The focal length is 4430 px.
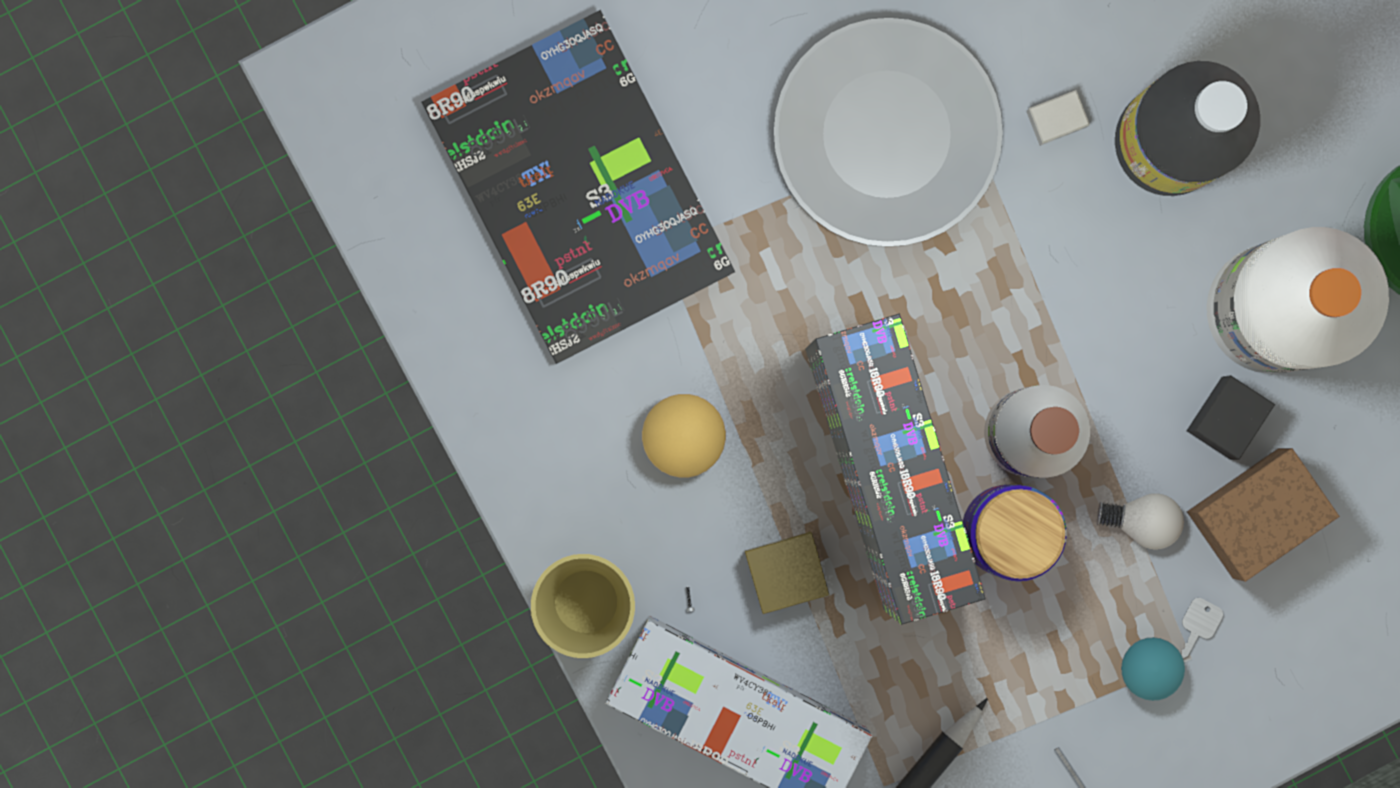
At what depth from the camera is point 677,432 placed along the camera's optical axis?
295.7cm

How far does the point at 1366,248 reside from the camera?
2779mm

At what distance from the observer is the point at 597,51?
3003 millimetres

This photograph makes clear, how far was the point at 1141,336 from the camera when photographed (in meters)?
3.014

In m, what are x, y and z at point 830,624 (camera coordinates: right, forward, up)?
(0.089, 3.011, -0.157)

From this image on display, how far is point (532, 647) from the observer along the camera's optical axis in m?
3.913

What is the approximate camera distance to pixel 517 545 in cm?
301.2

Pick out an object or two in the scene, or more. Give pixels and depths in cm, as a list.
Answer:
- cup (582, 605): 300.8 cm
- jar (1015, 532): 287.8 cm

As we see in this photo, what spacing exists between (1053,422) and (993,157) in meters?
0.276

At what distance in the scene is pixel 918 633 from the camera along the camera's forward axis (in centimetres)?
301.1

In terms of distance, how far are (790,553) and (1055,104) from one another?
1.154ft

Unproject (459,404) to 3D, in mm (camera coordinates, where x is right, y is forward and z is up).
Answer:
(-164, 3014, -7)

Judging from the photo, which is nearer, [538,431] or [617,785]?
[538,431]

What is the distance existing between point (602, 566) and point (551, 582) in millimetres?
39

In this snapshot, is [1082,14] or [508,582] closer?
[1082,14]

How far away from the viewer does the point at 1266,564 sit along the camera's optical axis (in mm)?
2938

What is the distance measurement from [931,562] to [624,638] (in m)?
0.332
